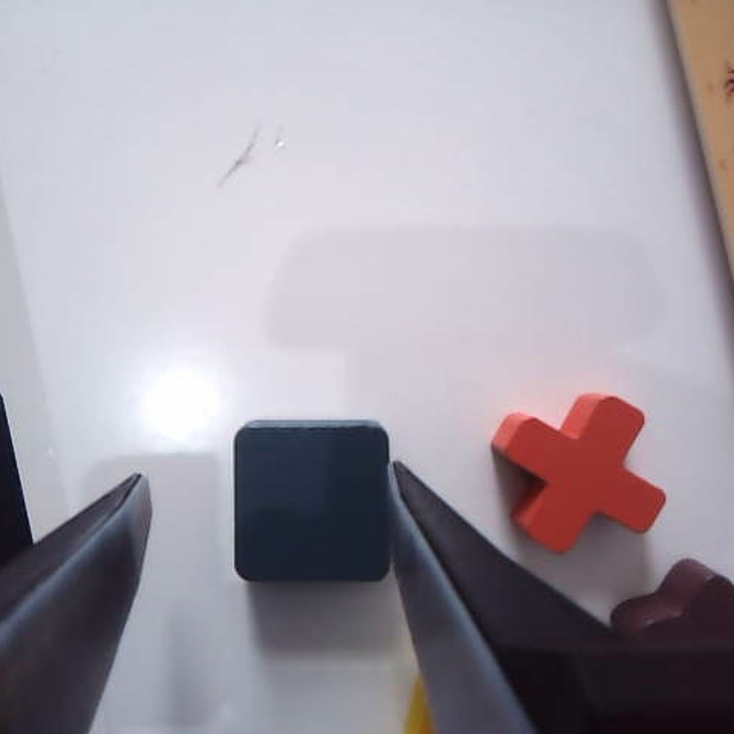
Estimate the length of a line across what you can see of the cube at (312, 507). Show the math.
Real span ~ 3.4 cm
Opposite edges: (312, 421), (312, 581)
Span in pixels = 581 - 421 = 160 px
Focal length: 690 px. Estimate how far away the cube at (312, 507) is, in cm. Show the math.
Distance = focal length * real span / span in pixels = 690 * 3.4 / 160 = 14.7 cm
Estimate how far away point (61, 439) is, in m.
0.164
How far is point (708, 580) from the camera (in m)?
0.150
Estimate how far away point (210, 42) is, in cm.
16.3
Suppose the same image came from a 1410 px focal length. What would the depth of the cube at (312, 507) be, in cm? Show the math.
Distance = focal length * real span / span in pixels = 1410 * 3.4 / 160 = 30.0 cm
